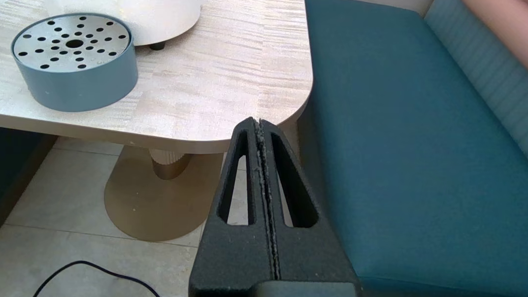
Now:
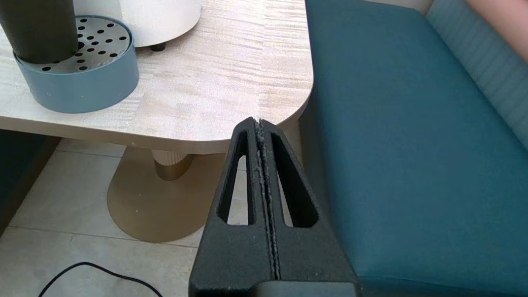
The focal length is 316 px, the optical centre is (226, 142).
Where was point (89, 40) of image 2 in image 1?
[88, 38]
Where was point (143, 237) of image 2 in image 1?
[140, 236]
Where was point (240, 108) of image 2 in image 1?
[239, 108]
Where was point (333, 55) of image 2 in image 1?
[331, 56]
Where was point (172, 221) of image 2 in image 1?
[169, 221]
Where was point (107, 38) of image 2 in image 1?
[106, 36]
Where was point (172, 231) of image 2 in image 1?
[169, 230]
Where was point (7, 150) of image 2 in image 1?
[3, 148]
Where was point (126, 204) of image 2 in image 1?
[123, 203]
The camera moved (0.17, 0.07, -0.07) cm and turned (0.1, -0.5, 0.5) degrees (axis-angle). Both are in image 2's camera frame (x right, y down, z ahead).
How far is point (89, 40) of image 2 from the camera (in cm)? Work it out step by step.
Match in image 1: (88, 38)
Lens distortion: small
Corrected for the turn = (88, 38) rotated by (-0.1, 0.5, -0.5) degrees = (90, 40)
Parallax in x = 90 - 89 = 1 px, too small to triangulate
Depth ~ 35.1 cm
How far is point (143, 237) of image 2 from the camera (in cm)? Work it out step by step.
Match in image 1: (140, 236)
Lens distortion: small
Corrected for the turn = (140, 236) rotated by (-0.1, 0.5, -0.5) degrees = (144, 237)
Parallax in x = 144 - 143 = 1 px, too small to triangulate
Depth ~ 101.6 cm
